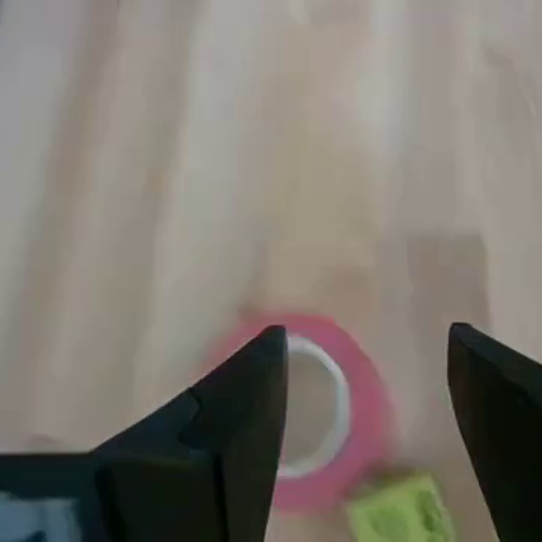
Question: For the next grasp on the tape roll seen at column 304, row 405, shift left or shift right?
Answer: left

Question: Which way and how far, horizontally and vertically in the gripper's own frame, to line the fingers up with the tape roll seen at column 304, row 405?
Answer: left 2.0 cm and down 4.9 cm

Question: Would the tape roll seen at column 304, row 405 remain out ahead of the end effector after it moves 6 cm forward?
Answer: nope

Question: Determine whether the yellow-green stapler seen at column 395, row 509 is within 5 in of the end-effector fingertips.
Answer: yep

